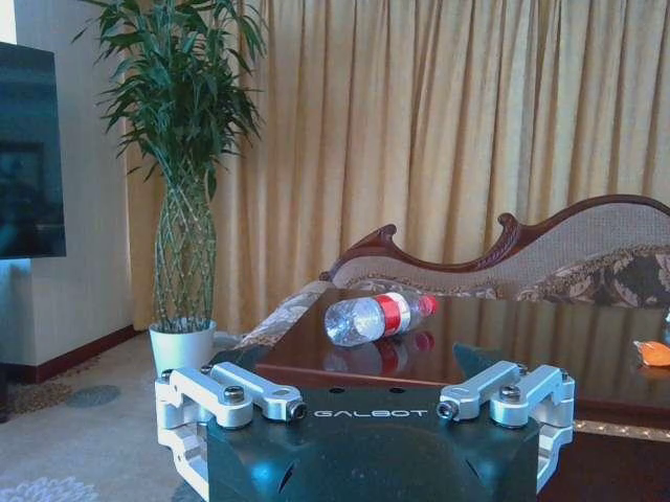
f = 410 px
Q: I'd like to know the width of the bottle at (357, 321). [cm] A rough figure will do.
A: 6 cm
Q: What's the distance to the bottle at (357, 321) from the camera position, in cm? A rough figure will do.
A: 56 cm
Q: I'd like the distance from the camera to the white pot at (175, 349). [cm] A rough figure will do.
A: 201 cm
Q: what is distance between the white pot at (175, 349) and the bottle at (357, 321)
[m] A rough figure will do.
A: 1.71 m
